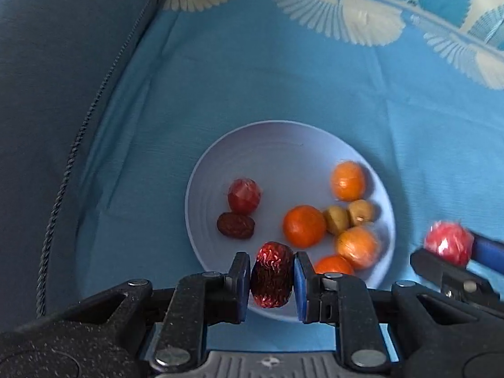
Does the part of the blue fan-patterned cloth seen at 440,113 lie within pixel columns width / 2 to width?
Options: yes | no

yes

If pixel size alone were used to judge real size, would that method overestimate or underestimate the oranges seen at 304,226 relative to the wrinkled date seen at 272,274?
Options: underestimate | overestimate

underestimate

